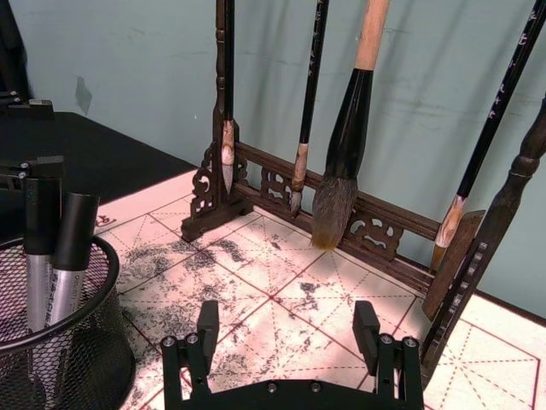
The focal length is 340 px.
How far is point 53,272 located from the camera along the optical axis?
191 millimetres

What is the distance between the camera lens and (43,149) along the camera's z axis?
0.54 metres

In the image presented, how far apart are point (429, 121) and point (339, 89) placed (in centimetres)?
9.7

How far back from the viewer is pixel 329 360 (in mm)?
250

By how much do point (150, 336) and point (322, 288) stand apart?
0.505 ft

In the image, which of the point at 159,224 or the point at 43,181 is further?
the point at 159,224

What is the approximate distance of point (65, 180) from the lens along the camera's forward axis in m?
0.46

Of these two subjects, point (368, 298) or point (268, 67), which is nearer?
point (368, 298)

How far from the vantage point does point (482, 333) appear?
0.28m

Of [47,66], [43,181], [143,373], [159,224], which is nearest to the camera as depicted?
[43,181]

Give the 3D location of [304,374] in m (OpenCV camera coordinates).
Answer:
(0.024, 0.121, 0.240)

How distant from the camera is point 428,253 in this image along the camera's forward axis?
0.34 m

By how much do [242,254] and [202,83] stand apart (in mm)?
261

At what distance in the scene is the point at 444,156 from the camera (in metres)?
0.32

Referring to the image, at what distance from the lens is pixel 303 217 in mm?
306

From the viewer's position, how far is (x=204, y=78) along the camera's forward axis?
46.3cm

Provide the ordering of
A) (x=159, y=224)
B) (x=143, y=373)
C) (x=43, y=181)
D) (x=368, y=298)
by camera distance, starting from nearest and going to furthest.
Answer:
(x=43, y=181) < (x=143, y=373) < (x=368, y=298) < (x=159, y=224)

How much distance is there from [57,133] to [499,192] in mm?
671

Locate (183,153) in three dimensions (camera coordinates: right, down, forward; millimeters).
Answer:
(-142, -85, 548)

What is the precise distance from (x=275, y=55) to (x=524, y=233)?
0.31m

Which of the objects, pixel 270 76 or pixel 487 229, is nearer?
pixel 487 229

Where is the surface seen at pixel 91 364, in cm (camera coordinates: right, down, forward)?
(-9.7, 8.7, 18.1)

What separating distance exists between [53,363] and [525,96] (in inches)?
14.28
